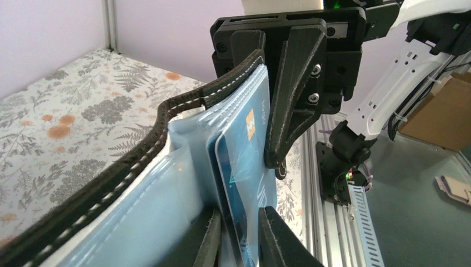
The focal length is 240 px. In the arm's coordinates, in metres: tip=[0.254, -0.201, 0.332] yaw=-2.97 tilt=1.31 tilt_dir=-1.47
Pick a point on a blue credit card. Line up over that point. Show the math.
Blue credit card: pixel (247, 178)
Going straight down, the gripper lands at: (241, 219)
Gap right in the picture ~ 0.000 m
Gap up in the picture ~ 0.011 m
Picture right, in the arm's axes = (cos(yaw), sin(yaw)) = (cos(-2.97), sin(-2.97)) = (-0.985, -0.171)
Picture up, in the arm's axes = (-sin(yaw), cos(yaw)) = (0.171, -0.985)
Move = gap right * picture right + gap up * picture up = 0.000 * (-0.985, -0.171) + 0.011 * (0.171, -0.985) = (0.002, -0.011) m
Goal = tip + move = (0.254, -0.201) + (0.002, -0.011) = (0.256, -0.212) m
Distance to move = sqrt(0.002**2 + (-0.011)**2) = 0.011 m
Already lined up (within 0.02 m)? 0.011 < 0.02, so yes
